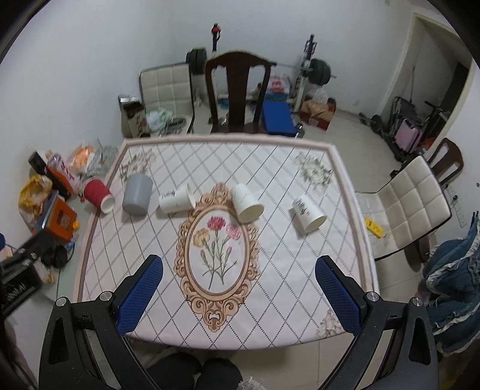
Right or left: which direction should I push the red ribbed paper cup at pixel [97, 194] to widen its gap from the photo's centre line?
left
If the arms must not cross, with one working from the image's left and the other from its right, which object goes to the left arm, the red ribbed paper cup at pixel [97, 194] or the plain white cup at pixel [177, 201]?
the red ribbed paper cup
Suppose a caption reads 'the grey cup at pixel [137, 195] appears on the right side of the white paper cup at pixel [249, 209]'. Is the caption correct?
no
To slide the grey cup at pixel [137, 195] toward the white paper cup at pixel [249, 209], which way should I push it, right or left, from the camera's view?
right
